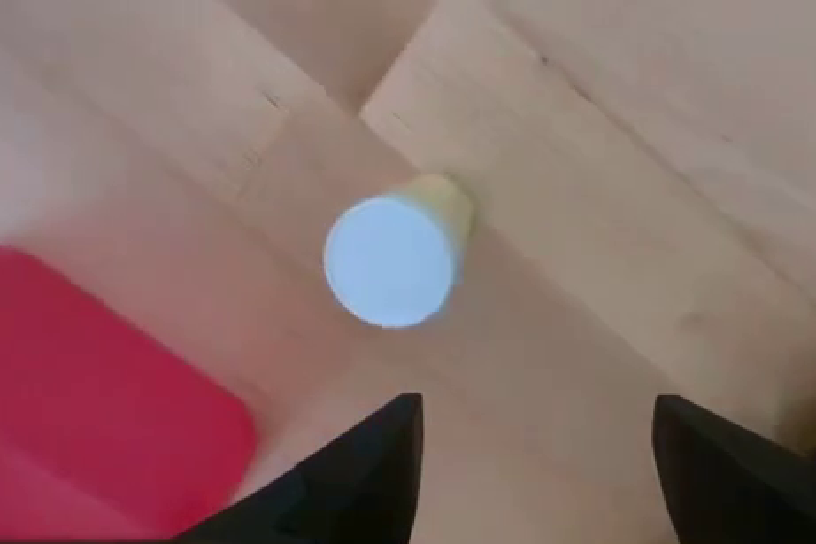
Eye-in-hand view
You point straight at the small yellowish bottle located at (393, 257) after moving 28 millimeters left and 31 millimeters up.
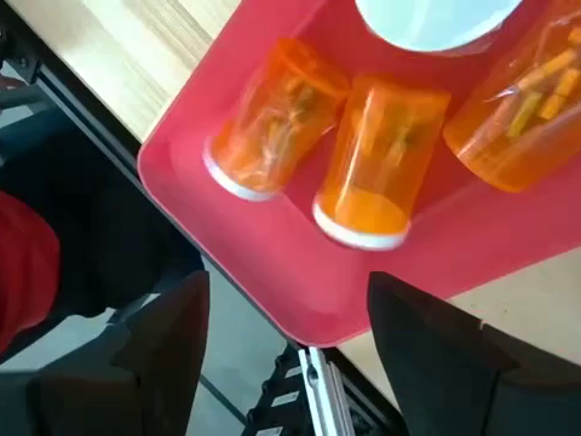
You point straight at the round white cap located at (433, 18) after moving 35 millimeters right and 68 millimeters up.
